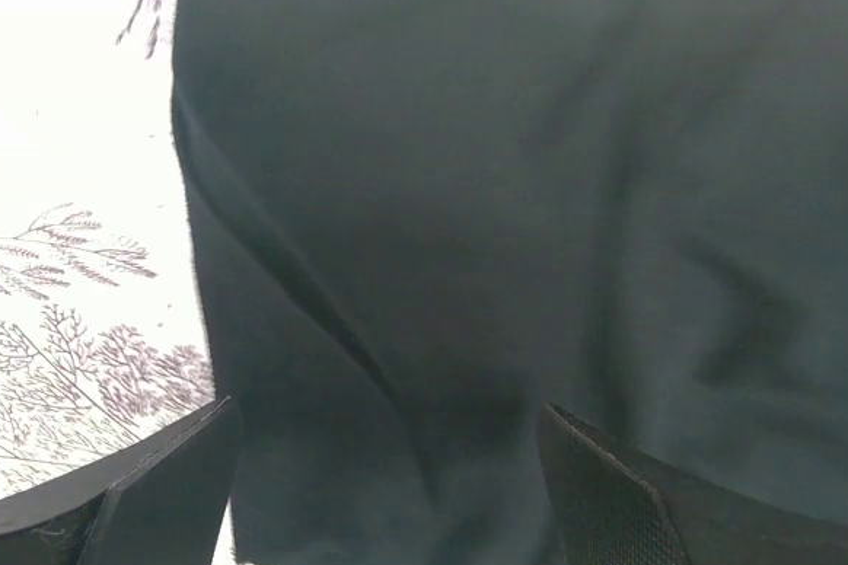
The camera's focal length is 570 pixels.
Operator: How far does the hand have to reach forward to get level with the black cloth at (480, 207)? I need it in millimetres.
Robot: 33 mm.
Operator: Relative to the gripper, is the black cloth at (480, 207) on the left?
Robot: No.
